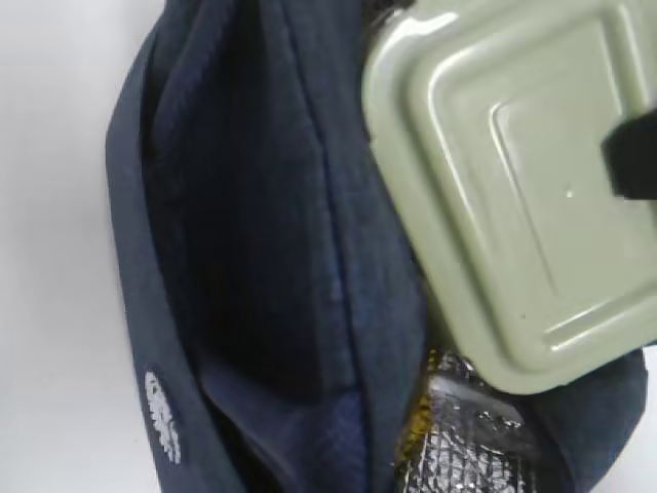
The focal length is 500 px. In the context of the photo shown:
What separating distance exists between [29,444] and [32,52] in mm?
219

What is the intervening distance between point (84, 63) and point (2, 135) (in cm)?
6.3

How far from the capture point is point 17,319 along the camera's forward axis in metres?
0.27

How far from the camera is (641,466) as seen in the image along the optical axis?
0.34 metres

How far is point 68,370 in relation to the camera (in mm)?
269

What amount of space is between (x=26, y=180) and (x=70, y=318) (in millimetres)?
82

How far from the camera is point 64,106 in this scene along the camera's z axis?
299mm

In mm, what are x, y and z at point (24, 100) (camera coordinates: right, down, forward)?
(-176, -75, 295)

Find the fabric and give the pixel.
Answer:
(256, 205)

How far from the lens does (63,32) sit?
309mm

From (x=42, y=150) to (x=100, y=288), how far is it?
8.6cm

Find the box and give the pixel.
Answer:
[513,184]

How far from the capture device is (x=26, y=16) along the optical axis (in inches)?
12.05

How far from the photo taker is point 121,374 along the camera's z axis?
27.4cm

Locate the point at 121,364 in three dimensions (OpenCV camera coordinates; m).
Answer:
(-0.112, 0.073, 0.276)

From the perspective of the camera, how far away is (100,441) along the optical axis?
26.5 cm
